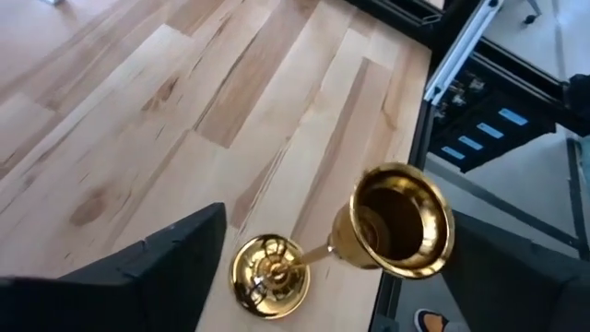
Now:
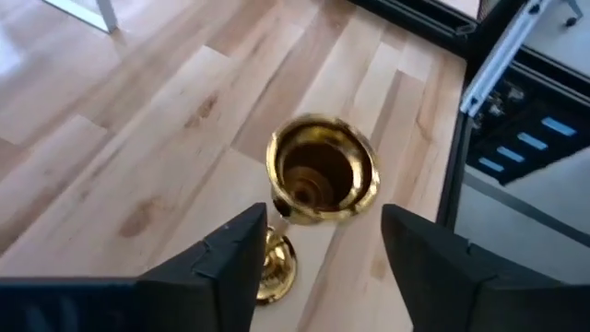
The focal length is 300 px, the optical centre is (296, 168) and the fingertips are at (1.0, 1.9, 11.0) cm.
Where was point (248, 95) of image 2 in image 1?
[212, 77]
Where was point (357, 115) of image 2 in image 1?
[324, 101]
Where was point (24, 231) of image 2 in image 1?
out of view
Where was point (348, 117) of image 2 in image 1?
[315, 103]
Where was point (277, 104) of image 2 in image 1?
[243, 88]
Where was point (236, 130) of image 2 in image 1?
[198, 114]
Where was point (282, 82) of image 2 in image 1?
[248, 65]
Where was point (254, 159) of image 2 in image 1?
[218, 143]
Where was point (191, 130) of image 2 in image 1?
[149, 113]
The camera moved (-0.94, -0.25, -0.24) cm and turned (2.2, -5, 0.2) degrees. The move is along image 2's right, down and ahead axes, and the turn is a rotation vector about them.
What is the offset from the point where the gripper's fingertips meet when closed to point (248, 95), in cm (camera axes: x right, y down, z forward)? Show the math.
Same point in image 1: (212, 77)
Lens distortion: small
With the camera's turn undone = (212, 77) rotated by (-2.2, 5, -0.2) degrees = (240, 91)
Parallax in x = 240 - 248 = -8 px, too small to triangulate
Estimated depth ≈ 33.1 cm
Right of the camera = (x - centre x) × depth / focal length = (248 - 296) × 33.1 / 300 = -5.3 cm
Down from the camera = (y - centre y) × depth / focal length = (95 - 168) × 33.1 / 300 = -8.1 cm
Offset = (right, down, depth) - fingertips = (-5.3, -8.1, 33.1) - (1.0, 1.9, 11.0) = (-6.3, -10.0, 22.1) cm
Is that point where the fingertips would close? no
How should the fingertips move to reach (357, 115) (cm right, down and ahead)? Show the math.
Same point in image 1: (324, 101)
Lens distortion: small
With the camera's turn undone = (324, 101) rotated by (-2.2, 5, -0.2) degrees = (350, 112)
Parallax in x = 350 - 357 = -7 px, too small to triangulate
Estimated depth ≈ 35.2 cm
Right of the camera = (x - centre x) × depth / focal length = (357 - 296) × 35.2 / 300 = 7.2 cm
Down from the camera = (y - centre y) × depth / focal length = (115 - 168) × 35.2 / 300 = -6.2 cm
Offset = (right, down, depth) - fingertips = (7.2, -6.2, 35.2) - (1.0, 1.9, 11.0) = (6.2, -8.1, 24.2) cm
Is that point where the fingertips would close? no
